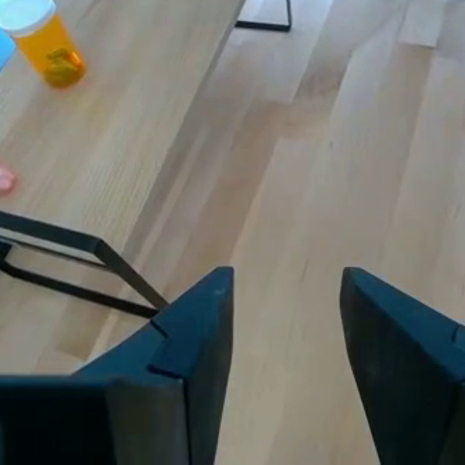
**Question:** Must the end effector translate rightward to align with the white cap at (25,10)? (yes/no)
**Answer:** no

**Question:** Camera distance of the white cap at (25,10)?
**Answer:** 34.2 cm or so.

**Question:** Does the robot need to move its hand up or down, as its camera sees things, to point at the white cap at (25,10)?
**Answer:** Up.

